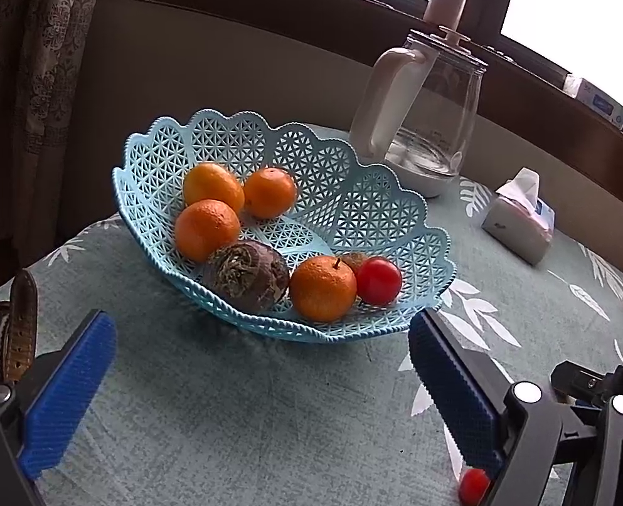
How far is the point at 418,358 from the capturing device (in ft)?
0.360

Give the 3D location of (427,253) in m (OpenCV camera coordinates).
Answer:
(0.081, 0.001, 0.260)

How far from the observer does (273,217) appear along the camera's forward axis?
0.287 meters

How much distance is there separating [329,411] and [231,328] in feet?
0.221

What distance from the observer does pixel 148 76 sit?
28.78 inches

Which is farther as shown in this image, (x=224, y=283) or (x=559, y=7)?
(x=559, y=7)

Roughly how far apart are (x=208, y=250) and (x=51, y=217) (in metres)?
0.895

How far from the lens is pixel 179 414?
14.8cm

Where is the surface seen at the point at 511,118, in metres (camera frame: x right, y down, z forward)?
(0.368, -0.227, 0.601)

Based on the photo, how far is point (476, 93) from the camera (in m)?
0.423

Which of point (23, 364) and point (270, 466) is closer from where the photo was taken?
point (23, 364)

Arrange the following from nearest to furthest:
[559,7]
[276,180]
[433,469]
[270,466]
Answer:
[270,466]
[433,469]
[276,180]
[559,7]

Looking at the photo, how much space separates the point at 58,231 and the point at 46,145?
383mm

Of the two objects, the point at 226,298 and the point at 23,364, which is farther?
the point at 226,298

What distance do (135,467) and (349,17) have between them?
0.699 m

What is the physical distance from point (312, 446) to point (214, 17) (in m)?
0.757

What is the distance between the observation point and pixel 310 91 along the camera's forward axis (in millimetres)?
670

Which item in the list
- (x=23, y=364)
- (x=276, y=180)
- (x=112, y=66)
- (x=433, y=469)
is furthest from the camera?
(x=112, y=66)

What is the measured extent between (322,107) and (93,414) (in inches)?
25.66

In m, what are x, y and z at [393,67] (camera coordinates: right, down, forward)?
(0.090, -0.188, 0.363)

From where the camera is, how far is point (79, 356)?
84 millimetres

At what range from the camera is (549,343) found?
0.305 m

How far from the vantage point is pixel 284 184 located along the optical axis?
0.280 m
